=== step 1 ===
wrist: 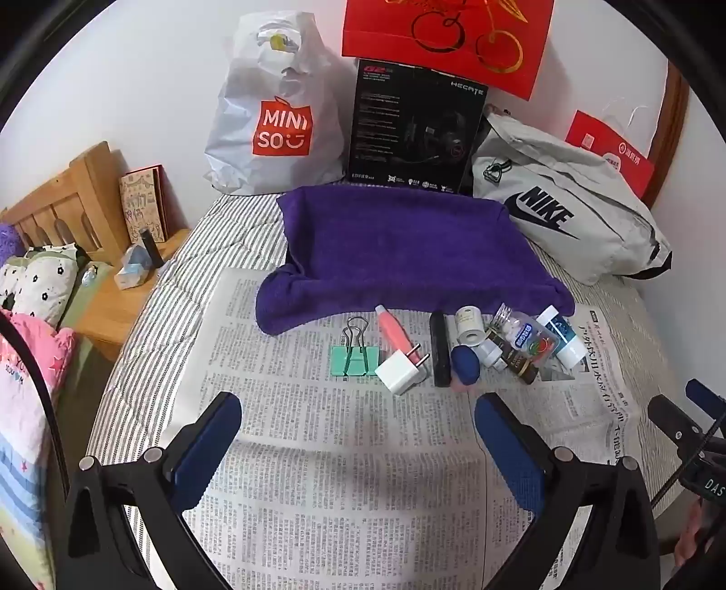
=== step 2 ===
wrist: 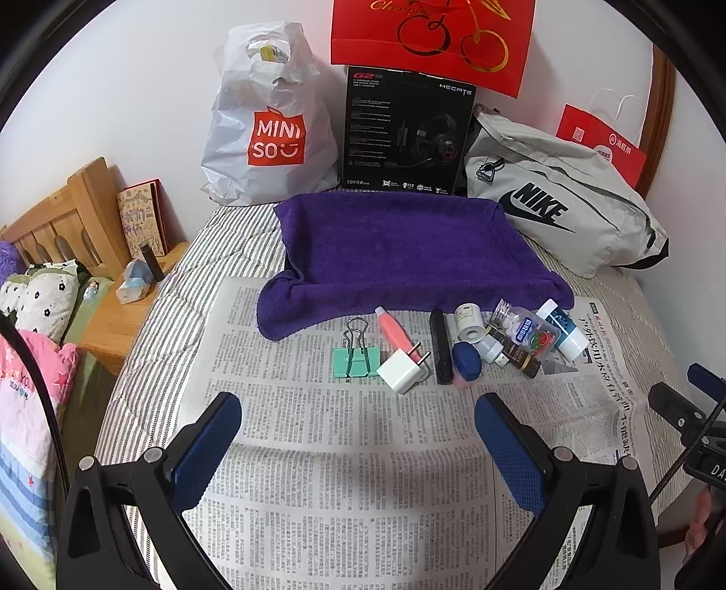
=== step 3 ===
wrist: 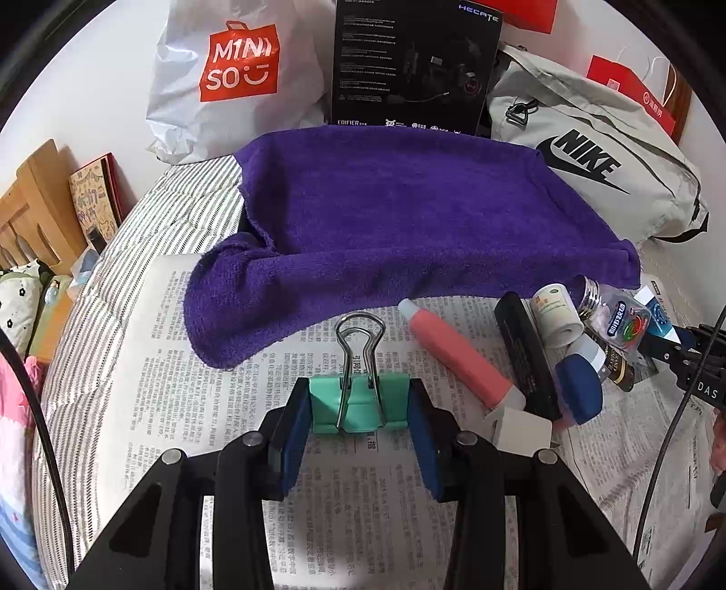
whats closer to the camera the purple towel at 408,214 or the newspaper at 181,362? The newspaper
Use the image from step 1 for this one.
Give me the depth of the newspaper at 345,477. 176 millimetres
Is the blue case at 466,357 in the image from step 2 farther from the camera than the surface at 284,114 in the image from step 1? Nope
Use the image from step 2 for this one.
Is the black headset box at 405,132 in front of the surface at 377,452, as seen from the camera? Nope
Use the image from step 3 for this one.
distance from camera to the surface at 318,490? 101 millimetres
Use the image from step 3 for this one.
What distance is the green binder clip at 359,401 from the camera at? 111 millimetres
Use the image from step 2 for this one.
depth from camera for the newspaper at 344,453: 193 millimetres
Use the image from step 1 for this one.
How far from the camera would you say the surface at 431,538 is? 150 millimetres
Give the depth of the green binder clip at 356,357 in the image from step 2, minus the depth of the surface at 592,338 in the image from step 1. -38 millimetres
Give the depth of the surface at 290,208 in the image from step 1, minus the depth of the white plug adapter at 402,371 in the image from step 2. 126 millimetres
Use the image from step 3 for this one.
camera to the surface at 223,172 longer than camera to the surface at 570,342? Yep
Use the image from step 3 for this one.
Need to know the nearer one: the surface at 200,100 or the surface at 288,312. The surface at 288,312
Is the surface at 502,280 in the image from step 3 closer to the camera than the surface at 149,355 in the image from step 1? Yep
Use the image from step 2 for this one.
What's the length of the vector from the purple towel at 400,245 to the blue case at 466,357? 194 millimetres
